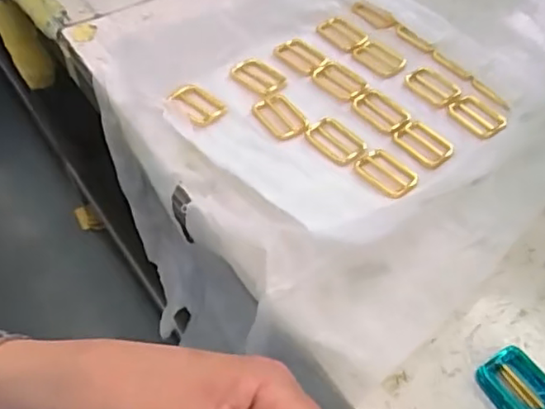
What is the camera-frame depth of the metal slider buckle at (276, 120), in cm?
47.5
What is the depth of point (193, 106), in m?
0.471
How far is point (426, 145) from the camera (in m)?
0.463
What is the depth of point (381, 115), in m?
0.483
